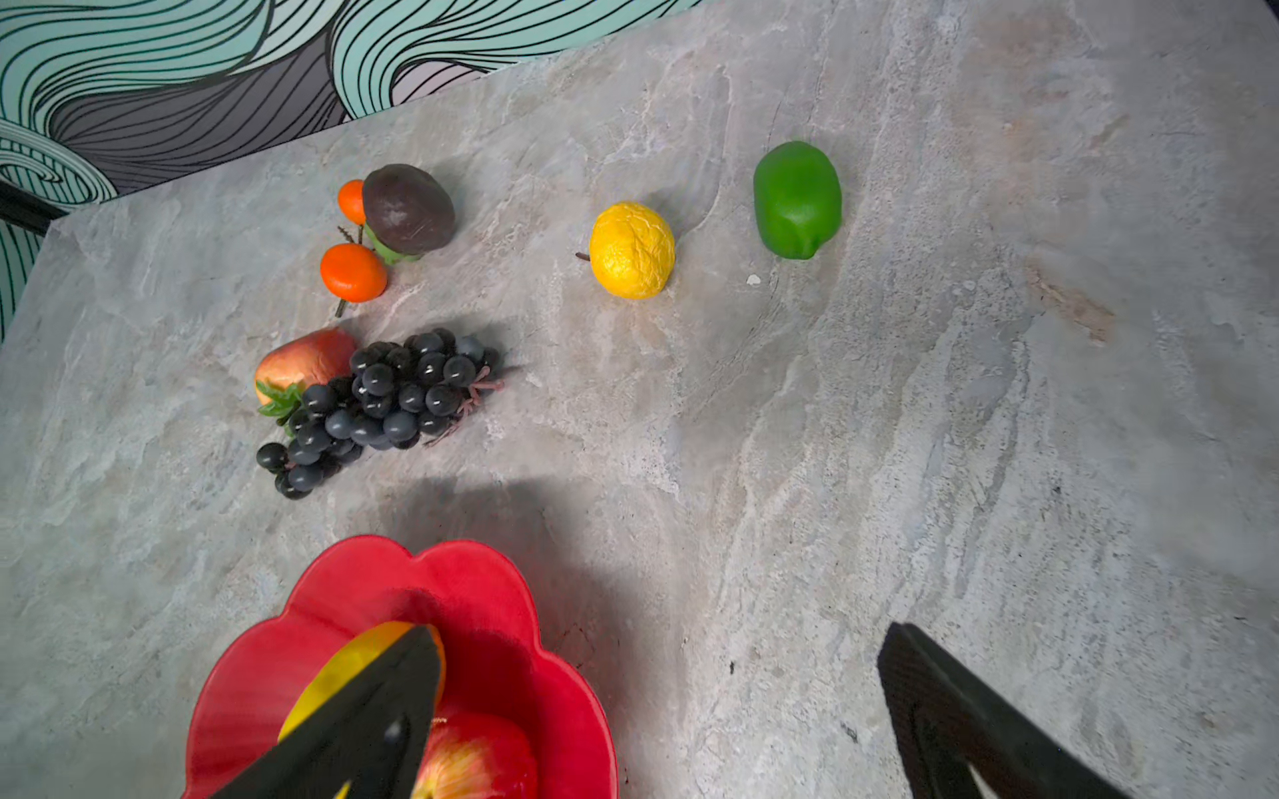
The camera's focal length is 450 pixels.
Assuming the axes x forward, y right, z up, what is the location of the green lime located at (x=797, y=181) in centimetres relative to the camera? (25.3, 7.8, 11.2)
